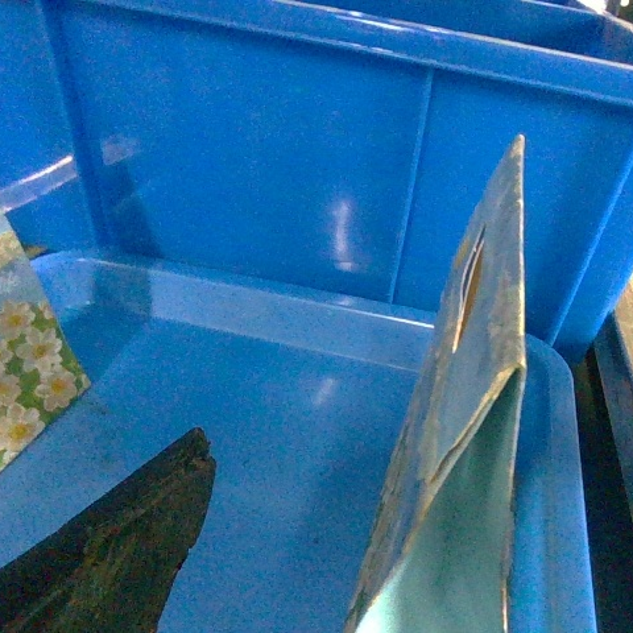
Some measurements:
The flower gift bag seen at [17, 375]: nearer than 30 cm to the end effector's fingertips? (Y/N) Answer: Y
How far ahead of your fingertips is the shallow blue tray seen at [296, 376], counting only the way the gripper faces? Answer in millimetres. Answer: 168
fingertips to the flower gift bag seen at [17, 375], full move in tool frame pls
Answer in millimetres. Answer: left: 179, down: 69 and forward: 115
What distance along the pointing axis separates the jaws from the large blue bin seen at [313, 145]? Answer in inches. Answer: 8
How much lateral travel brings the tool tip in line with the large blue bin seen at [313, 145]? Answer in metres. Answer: left: 0.05
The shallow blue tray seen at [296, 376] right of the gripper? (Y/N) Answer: N
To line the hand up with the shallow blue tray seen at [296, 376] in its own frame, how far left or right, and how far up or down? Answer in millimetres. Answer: left: 64 and down: 107
